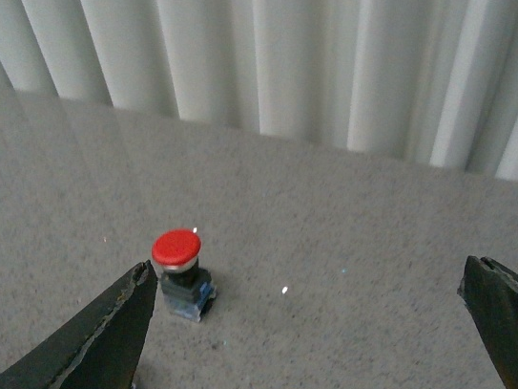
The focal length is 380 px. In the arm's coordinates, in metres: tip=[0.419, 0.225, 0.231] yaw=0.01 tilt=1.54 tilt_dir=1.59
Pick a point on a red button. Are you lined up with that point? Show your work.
Red button: pixel (176, 248)
Going straight down, the gripper lands: below the picture
Error right in the picture ≈ -0.087 m
Error up in the picture ≈ 0.151 m
Picture right, in the arm's axes = (cos(yaw), sin(yaw)) = (cos(0.01), sin(0.01)) = (1.000, 0.010)
Picture up, in the arm's axes = (-sin(yaw), cos(yaw)) = (-0.010, 1.000)
Move = error right × picture right + error up × picture up = -0.087 × (1.000, 0.010) + 0.151 × (-0.010, 1.000) = (-0.089, 0.150) m
Target = tip + move = (0.419, 0.225) + (-0.089, 0.150) = (0.330, 0.375) m
Distance to move = √((-0.089)² + 0.150²) = 0.174 m
Lined up (within 0.02 m)? 0.174 ≥ 0.02, so no
